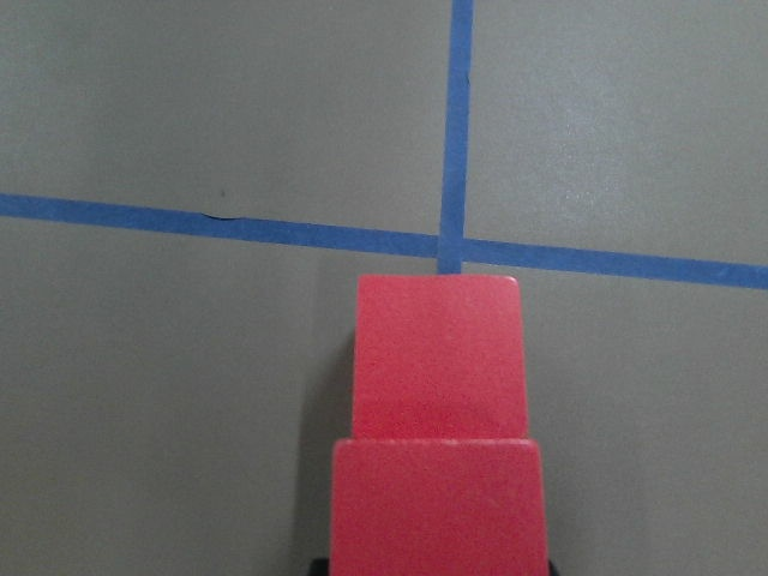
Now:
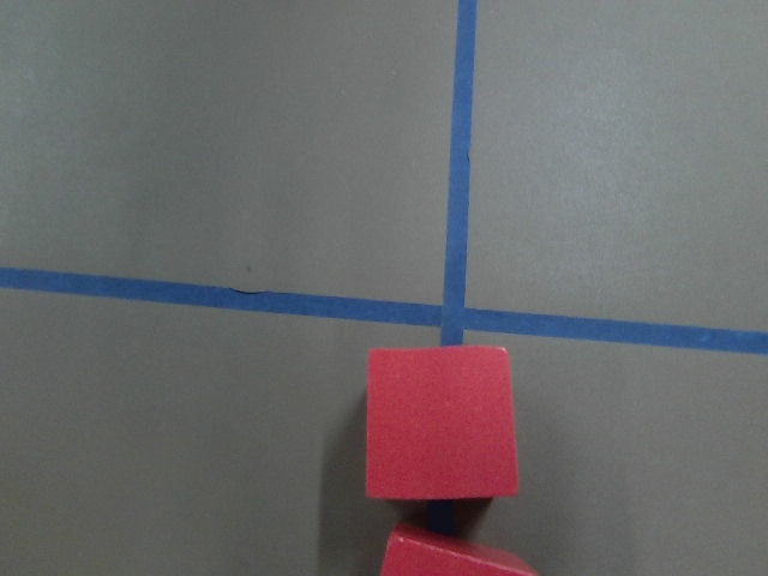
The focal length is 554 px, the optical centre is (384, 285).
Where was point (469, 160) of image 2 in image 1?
[469, 82]
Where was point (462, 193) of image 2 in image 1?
[461, 117]
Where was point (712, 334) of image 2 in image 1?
[729, 269]
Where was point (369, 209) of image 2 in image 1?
[358, 132]
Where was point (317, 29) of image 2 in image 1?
out of view
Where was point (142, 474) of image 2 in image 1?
[97, 416]
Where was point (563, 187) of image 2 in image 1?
[570, 114]
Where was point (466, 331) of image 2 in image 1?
[464, 263]
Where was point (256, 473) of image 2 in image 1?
[228, 415]
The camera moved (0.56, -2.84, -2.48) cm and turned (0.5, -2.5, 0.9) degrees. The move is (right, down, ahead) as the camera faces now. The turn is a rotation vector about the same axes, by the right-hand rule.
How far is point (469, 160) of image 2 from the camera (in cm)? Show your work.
Match in image 1: (469, 82)
Lens distortion: small
Corrected for the turn = (469, 82) rotated by (-0.5, 2.5, -0.9) degrees = (490, 84)
Shift in y = 84 - 160 = -76 px
Pixels from centre = 84 - 285 = -201 px
Depth = (focal length * move down - pixels from centre * move ahead) / shift = (554 * (-2.84) - (-201) * (-2.48)) / (-76) = (-1573.36 - 498.48) / (-76) = -2071.84 / (-76) = 27.3 cm
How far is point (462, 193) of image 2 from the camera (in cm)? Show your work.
Match in image 1: (461, 117)
Lens distortion: small
Corrected for the turn = (461, 117) rotated by (-0.5, 2.5, -0.9) degrees = (483, 120)
Shift in y = 120 - 193 = -73 px
Pixels from centre = 120 - 285 = -165 px
Depth = (focal length * move down - pixels from centre * move ahead) / shift = (554 * (-2.84) - (-165) * (-2.48)) / (-73) = (-1573.36 - 409.2) / (-73) = -1982.56 / (-73) = 27.2 cm
